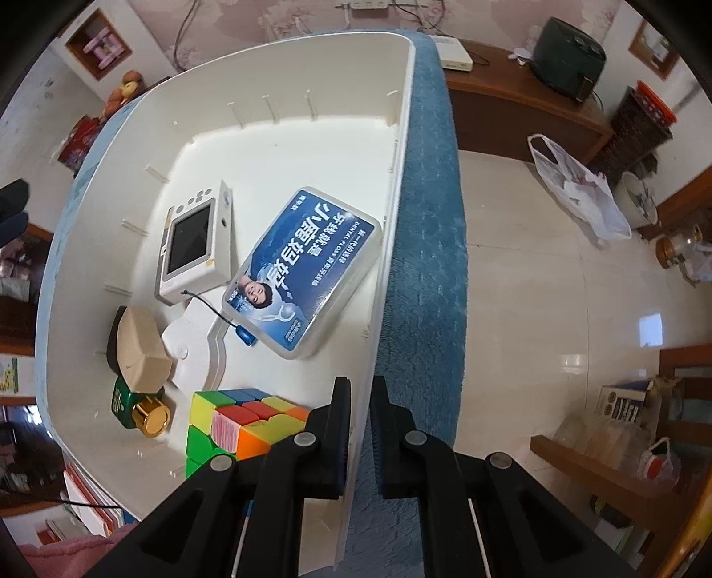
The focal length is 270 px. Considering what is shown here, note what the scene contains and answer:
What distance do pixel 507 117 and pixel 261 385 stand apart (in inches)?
40.99

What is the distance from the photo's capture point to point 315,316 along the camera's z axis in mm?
137

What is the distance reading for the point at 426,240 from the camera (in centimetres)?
17.2

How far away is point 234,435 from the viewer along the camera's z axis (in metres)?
0.106

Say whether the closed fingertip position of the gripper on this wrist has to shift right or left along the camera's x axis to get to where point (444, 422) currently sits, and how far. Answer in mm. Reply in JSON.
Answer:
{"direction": "right", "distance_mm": 51}

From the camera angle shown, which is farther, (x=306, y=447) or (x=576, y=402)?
(x=576, y=402)

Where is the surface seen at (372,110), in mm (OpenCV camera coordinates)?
(10, -166, 178)

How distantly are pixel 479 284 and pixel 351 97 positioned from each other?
2.530ft

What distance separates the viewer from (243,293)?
5.62 inches

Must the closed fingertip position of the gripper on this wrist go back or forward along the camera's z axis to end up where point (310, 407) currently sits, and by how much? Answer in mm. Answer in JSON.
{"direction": "forward", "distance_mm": 32}

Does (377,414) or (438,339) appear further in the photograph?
(438,339)

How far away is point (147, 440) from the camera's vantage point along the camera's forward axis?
0.155 metres

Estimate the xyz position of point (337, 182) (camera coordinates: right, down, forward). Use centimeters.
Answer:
(-1.6, -9.5, 18.2)

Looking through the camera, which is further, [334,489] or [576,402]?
[576,402]

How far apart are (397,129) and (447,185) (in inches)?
2.54

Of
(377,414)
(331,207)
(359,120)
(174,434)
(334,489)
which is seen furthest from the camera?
(359,120)

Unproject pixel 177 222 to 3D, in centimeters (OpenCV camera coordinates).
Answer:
(-14.0, -6.9, 16.8)

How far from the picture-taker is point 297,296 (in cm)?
13.8

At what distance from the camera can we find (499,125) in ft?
2.347

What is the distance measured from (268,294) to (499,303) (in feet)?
2.755

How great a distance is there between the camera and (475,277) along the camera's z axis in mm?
833

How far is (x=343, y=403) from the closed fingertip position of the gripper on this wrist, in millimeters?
32

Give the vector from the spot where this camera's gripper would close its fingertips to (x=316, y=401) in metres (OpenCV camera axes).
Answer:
(-0.028, 0.017, 0.032)

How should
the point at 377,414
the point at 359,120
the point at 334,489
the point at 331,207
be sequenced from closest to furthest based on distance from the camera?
the point at 334,489 < the point at 377,414 < the point at 331,207 < the point at 359,120

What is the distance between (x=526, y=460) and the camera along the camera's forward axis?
2.384ft

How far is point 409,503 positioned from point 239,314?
0.160 meters

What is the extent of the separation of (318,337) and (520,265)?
2.969 ft
